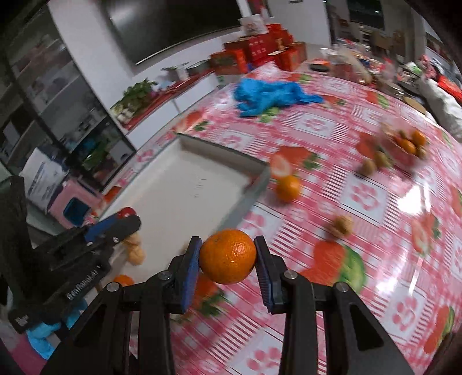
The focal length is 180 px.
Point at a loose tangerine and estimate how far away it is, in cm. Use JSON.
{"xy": [287, 188], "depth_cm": 20.7}
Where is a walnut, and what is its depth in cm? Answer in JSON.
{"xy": [342, 225], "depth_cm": 16.6}
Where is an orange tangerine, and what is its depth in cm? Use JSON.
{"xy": [228, 260], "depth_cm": 9.6}
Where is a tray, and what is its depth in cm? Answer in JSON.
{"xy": [185, 190], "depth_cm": 28.3}
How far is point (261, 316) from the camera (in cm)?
15.7
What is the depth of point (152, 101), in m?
1.415
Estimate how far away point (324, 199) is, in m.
0.213
